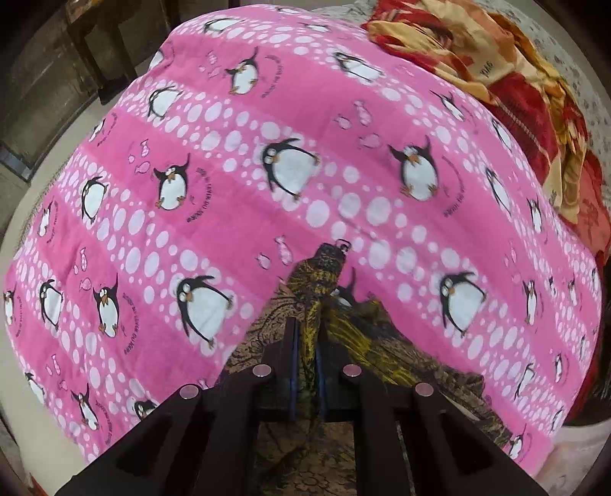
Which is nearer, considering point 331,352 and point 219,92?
point 331,352

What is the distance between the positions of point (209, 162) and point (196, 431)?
224 millimetres

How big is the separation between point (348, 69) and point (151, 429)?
286 millimetres

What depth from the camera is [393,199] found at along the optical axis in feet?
0.586

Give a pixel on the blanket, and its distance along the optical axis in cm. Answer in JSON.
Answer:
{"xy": [228, 190], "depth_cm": 20.2}

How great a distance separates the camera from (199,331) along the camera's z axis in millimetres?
176

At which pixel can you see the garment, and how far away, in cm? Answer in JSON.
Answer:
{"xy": [317, 297], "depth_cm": 13.4}

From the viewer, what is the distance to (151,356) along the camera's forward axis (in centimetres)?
16.9

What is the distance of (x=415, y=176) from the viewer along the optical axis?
17.2cm

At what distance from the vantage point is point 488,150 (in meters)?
0.199

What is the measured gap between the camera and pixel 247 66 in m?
0.181

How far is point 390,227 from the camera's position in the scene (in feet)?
0.593

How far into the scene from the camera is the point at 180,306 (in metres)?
0.179

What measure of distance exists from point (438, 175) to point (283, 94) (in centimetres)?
15.8

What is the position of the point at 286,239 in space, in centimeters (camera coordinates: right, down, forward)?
(-1.3, -1.9, 19.5)

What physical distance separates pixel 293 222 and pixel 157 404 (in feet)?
0.694

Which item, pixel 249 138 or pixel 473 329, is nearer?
pixel 473 329

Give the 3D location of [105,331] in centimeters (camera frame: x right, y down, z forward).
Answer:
(-19.8, 7.0, 16.6)

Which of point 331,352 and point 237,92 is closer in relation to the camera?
point 331,352
